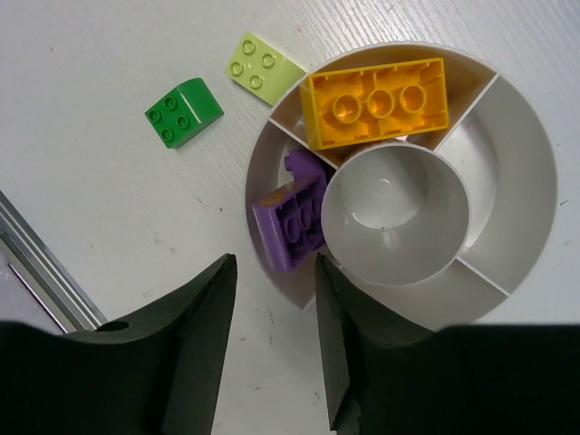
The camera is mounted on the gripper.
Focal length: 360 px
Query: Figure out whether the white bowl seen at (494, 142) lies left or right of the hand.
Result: right
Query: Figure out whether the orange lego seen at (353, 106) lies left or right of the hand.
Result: right
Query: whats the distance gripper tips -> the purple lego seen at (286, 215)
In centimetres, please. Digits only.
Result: 2.9
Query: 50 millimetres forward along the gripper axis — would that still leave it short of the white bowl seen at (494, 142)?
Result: Yes.
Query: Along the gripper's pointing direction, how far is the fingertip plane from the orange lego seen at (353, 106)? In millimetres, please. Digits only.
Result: 57
